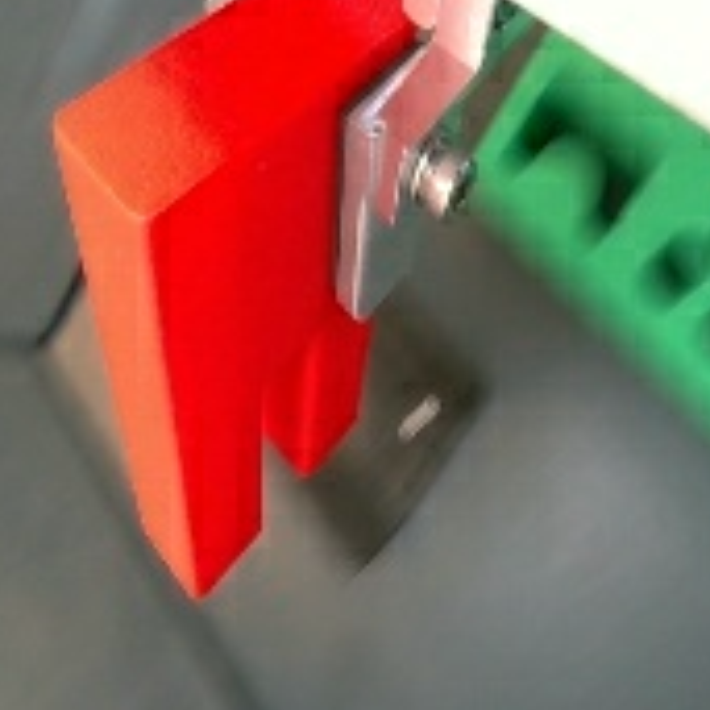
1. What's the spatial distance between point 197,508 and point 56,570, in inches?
~14.2 in
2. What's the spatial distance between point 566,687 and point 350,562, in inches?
~5.1 in
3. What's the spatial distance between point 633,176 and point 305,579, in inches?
~10.4 in
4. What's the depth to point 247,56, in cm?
~11.0 cm
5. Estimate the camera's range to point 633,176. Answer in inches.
~13.5 in
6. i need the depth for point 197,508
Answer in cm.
~14.1 cm
